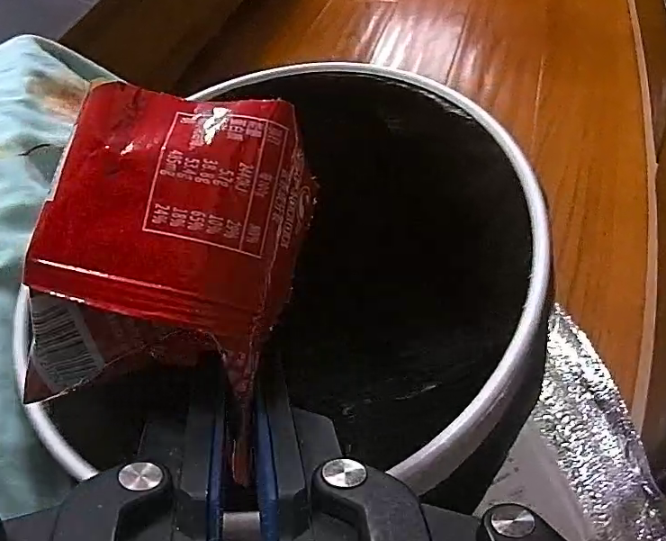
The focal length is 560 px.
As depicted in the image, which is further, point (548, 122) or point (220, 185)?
point (548, 122)

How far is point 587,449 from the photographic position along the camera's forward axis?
363 millimetres

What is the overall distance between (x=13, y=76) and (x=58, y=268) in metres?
0.28

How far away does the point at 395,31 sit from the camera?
104.8 cm

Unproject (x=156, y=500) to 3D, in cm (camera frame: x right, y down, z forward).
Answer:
(-2.4, 3.4, 7.3)

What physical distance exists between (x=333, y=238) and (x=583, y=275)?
0.50 m

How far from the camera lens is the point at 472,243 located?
239 millimetres

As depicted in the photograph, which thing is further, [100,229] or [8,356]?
[8,356]

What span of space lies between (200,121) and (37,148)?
0.20 meters

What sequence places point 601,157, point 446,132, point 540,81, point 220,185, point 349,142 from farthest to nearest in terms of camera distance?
point 540,81 → point 601,157 → point 349,142 → point 446,132 → point 220,185

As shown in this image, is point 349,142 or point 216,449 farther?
point 349,142

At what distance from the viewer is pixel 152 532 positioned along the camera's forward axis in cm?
7.1

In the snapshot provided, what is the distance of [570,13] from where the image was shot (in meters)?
0.98

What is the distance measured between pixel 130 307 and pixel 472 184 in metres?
0.17

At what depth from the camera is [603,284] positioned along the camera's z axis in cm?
64.8

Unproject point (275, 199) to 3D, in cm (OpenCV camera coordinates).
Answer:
(-1.1, -1.3, 10.2)

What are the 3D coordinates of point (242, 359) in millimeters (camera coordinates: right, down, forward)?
(-16, 16, 100)

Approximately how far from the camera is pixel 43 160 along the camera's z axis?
0.839ft

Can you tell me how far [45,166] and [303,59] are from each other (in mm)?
883

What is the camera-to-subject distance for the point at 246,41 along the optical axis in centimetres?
114.2

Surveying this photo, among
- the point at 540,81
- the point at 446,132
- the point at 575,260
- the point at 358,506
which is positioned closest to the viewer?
the point at 358,506

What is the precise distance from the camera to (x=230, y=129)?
0.10 meters

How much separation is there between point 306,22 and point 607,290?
0.85 meters
